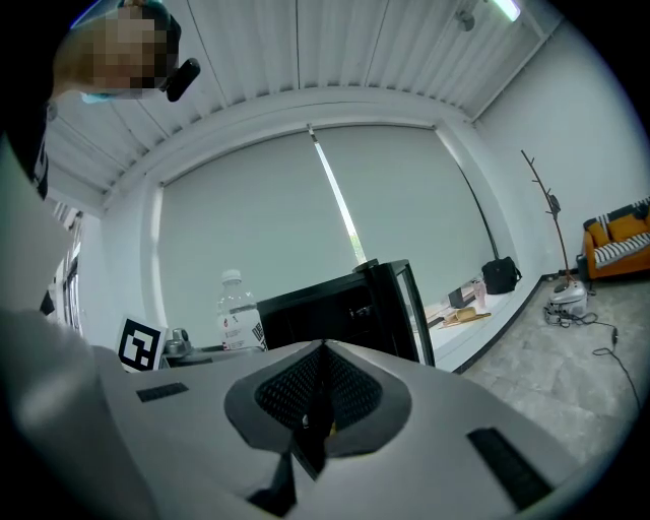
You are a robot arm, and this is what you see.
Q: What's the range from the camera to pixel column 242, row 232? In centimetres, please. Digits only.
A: 109.9
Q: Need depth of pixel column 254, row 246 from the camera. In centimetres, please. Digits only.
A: 109.1
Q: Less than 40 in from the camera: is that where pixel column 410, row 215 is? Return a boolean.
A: False
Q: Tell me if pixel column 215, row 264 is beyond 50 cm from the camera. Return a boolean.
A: True
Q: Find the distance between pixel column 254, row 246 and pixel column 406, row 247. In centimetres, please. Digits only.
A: 120.1
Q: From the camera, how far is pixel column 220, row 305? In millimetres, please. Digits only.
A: 186
